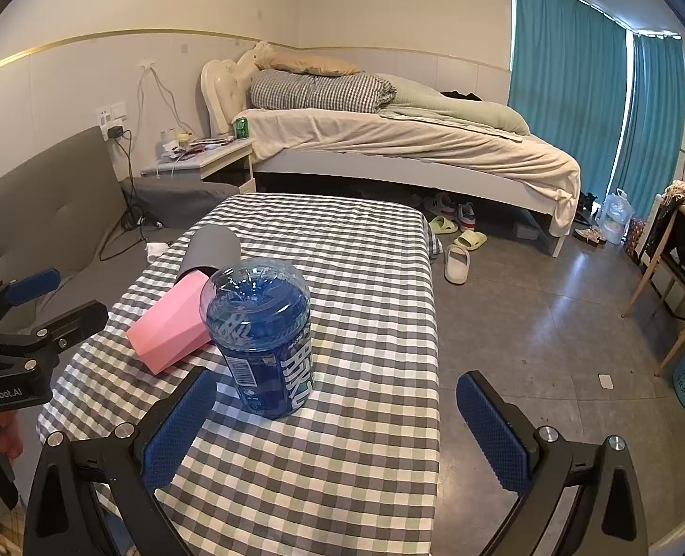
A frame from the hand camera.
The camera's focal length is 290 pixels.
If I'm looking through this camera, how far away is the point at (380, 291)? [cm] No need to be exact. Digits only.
34

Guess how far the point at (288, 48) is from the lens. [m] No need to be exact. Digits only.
2.05

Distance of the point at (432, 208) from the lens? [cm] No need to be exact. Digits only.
169

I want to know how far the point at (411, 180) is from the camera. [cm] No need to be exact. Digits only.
139

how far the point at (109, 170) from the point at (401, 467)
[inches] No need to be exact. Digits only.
48

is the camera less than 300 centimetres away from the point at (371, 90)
Yes

